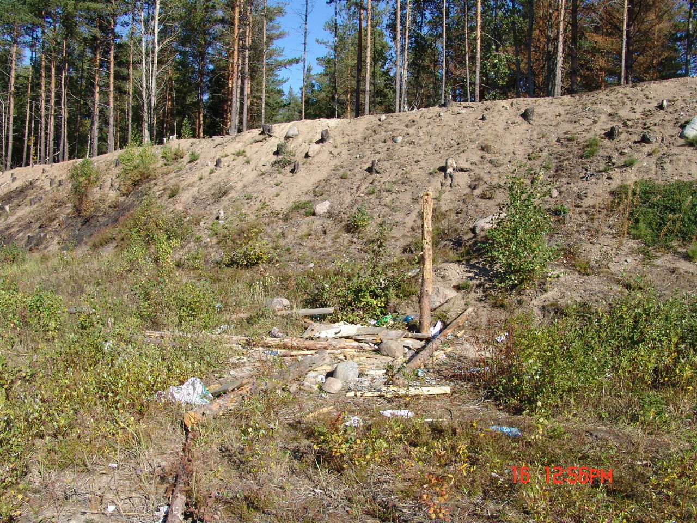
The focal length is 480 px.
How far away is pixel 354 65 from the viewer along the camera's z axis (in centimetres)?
3259

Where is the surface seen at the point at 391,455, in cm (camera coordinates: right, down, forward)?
(37, 168, 418)

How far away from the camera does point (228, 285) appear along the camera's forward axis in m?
10.5

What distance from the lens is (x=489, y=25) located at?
26.3 m

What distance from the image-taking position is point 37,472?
4125 mm

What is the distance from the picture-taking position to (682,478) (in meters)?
3.63

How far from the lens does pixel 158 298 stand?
8500mm

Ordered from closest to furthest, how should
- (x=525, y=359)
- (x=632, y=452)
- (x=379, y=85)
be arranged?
(x=632, y=452), (x=525, y=359), (x=379, y=85)

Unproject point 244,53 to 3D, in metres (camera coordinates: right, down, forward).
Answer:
(-5.30, -10.56, 24.58)

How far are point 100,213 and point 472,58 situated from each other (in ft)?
69.9

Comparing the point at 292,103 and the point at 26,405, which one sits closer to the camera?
the point at 26,405

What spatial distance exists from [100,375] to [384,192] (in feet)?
31.7

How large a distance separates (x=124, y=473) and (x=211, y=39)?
1126 inches

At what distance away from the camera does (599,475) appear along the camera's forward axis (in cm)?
381

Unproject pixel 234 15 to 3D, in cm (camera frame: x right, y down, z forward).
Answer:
(-522, -1130, 2222)

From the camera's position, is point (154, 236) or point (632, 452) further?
point (154, 236)

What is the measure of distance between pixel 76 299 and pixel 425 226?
7.22m

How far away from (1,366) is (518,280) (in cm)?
762

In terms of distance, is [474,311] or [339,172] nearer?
[474,311]

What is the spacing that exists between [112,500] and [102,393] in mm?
1458

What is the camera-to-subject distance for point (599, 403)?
16.6 ft

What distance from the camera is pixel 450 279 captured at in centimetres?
961

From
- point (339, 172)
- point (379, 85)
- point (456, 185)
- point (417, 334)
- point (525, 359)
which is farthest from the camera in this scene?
point (379, 85)
